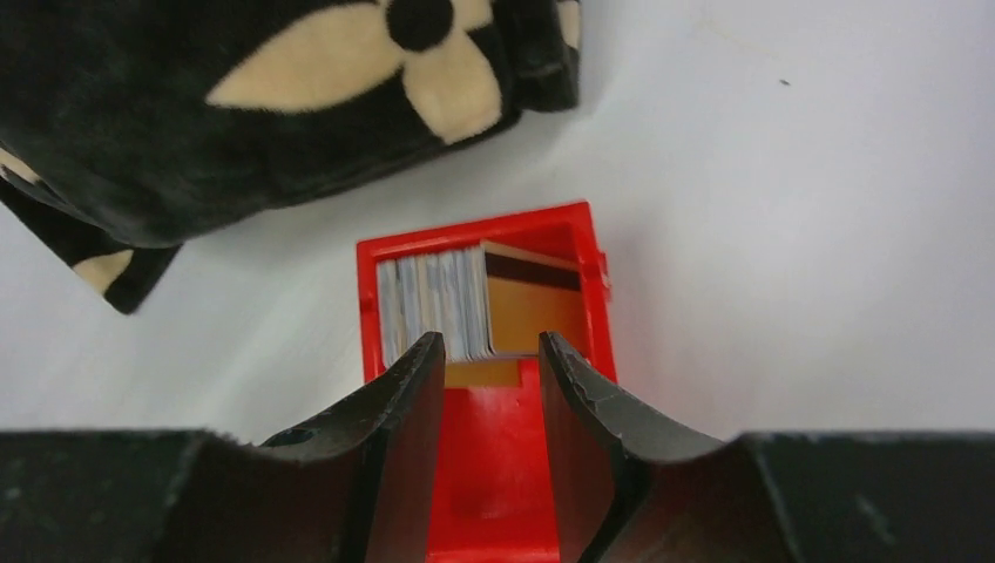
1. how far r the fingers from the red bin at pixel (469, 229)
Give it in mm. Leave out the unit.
110
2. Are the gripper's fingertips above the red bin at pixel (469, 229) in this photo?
no
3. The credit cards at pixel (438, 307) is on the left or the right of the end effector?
left
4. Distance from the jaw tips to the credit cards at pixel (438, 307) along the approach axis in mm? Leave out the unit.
65
